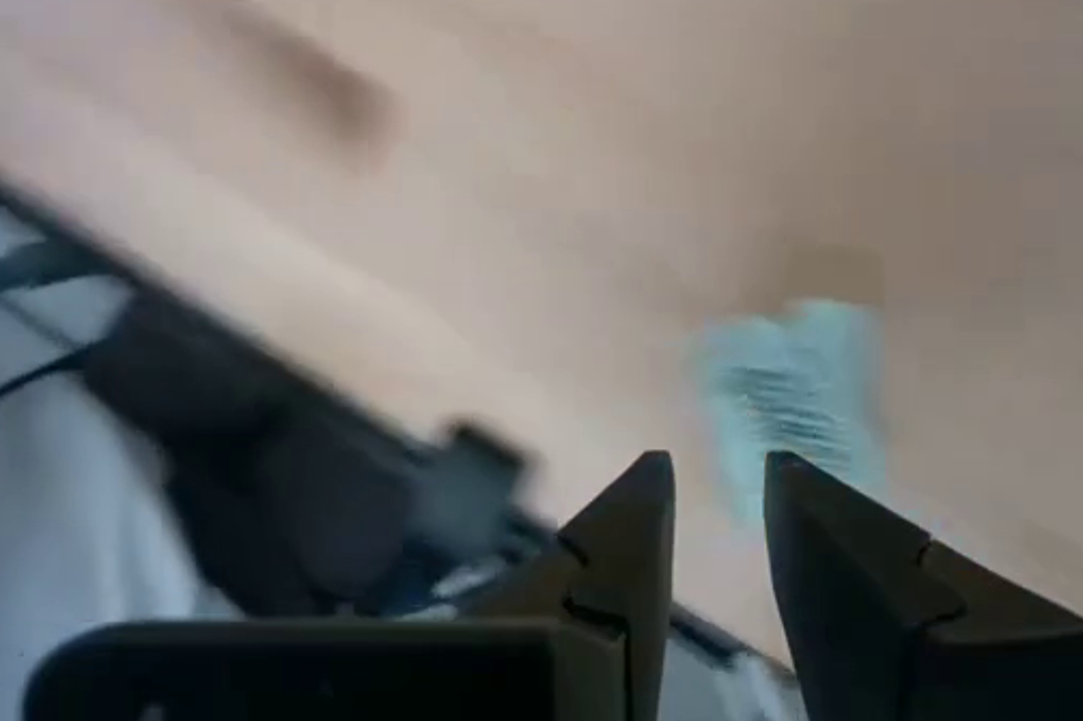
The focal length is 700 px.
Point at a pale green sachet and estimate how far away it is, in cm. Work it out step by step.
Location: (793, 388)
Opposite edges: (713, 432), (870, 392)
Apparent span = sqrt((870 - 713)^2 + (432 - 392)^2) = 162 px
Physical span ≈ 3.7 cm
Depth = focal length * physical span / apparent span = 700 * 3.7 / 162 = 16.0 cm
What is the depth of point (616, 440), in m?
0.177
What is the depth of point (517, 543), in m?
0.215
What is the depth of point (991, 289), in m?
0.120
